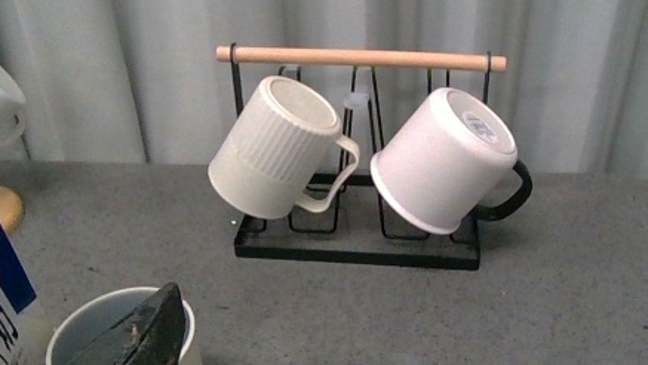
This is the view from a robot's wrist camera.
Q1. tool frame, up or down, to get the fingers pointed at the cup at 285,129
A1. down

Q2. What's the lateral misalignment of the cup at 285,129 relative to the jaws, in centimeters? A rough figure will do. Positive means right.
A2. -7

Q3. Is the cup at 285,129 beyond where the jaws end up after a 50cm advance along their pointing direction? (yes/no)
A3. No

